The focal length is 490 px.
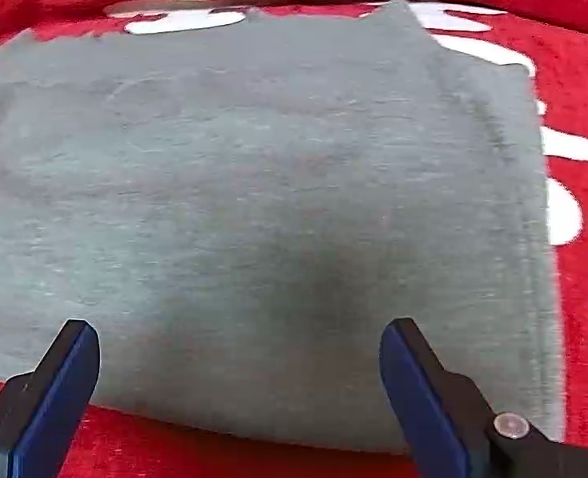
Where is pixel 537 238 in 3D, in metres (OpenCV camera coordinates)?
(0.105, 0.001, 0.195)

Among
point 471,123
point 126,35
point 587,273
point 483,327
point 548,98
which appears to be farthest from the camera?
point 126,35

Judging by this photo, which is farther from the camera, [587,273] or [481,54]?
[481,54]

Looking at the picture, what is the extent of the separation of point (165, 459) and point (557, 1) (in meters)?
0.412

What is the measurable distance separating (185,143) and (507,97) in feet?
0.594

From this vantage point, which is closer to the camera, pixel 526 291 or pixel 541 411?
pixel 541 411

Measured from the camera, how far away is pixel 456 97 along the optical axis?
262 mm

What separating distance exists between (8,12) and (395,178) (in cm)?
40.6

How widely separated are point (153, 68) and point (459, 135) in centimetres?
20.3

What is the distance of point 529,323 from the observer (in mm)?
170

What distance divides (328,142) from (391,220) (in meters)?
0.058

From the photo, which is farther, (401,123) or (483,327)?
(401,123)

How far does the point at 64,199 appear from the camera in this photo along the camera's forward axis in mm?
227

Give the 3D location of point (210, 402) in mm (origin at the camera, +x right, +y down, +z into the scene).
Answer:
(-29, 60, 172)

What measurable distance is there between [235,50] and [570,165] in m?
0.226

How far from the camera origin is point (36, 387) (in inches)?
3.25

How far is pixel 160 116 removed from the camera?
0.265 meters

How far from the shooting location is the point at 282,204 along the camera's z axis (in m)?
0.216

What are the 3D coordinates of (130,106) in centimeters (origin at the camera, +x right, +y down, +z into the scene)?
(-9.7, -7.9, 27.5)

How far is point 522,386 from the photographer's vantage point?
0.155 metres

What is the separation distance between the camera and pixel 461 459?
7.3 cm

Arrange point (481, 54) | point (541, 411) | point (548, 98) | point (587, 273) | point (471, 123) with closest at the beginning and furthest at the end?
point (541, 411) → point (587, 273) → point (471, 123) → point (548, 98) → point (481, 54)

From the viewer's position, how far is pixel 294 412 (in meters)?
0.168
